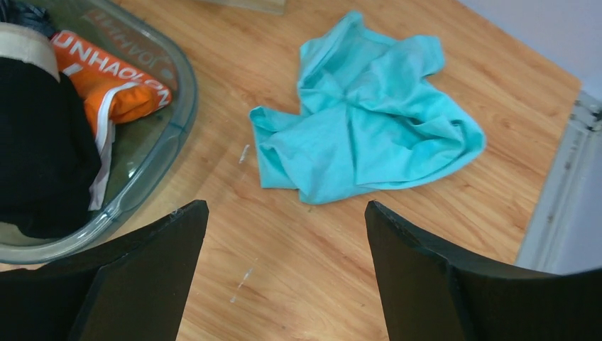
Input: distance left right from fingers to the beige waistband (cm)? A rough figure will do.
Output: 23 cm left
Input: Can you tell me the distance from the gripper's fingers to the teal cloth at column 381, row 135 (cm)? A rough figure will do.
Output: Roughly 26 cm
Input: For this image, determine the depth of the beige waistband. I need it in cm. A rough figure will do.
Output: Roughly 27 cm
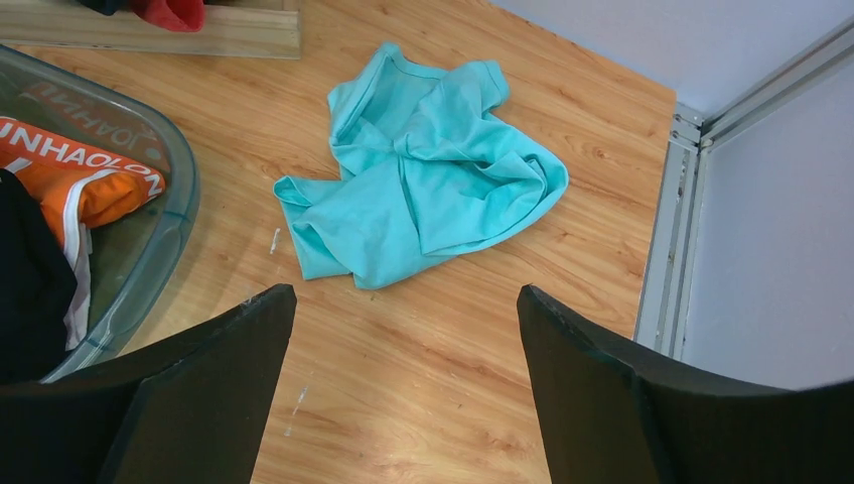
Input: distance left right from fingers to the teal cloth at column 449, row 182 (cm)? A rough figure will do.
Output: 3 cm right
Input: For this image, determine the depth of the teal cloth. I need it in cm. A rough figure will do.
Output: Roughly 43 cm
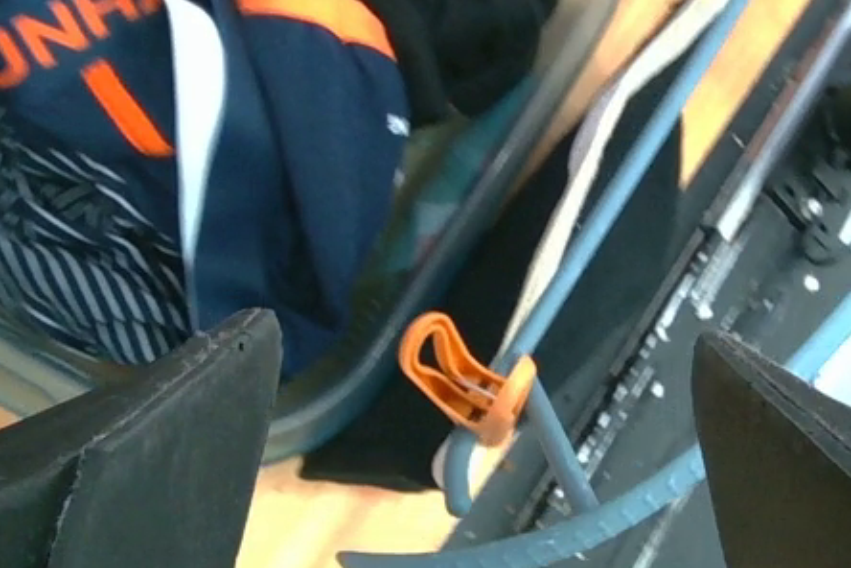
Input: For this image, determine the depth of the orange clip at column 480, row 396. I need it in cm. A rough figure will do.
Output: Roughly 21 cm
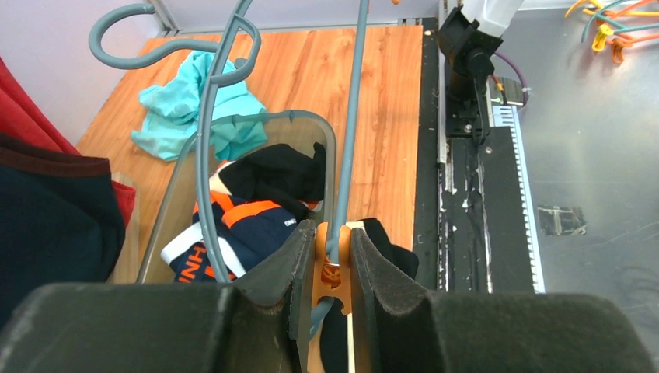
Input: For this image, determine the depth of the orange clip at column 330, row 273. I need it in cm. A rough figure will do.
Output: Roughly 14 cm
